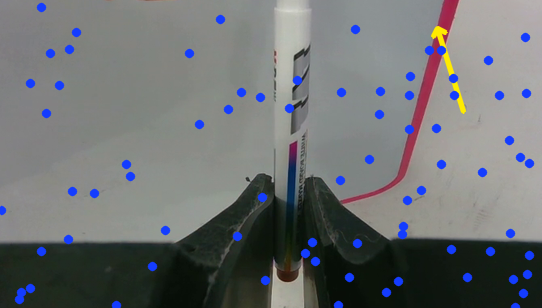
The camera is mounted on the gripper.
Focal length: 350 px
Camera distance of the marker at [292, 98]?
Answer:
109 mm
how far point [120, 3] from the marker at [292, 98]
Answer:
55 mm
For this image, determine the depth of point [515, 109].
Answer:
271 mm
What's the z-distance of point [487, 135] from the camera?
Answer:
273 mm
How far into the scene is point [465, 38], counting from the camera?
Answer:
274 mm
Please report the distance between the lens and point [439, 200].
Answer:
275 mm
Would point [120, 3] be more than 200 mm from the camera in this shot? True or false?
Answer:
False
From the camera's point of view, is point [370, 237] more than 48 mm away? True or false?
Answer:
True
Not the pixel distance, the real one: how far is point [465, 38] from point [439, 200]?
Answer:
135 mm
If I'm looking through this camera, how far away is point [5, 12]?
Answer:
93 mm
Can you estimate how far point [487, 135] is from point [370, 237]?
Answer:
249 mm
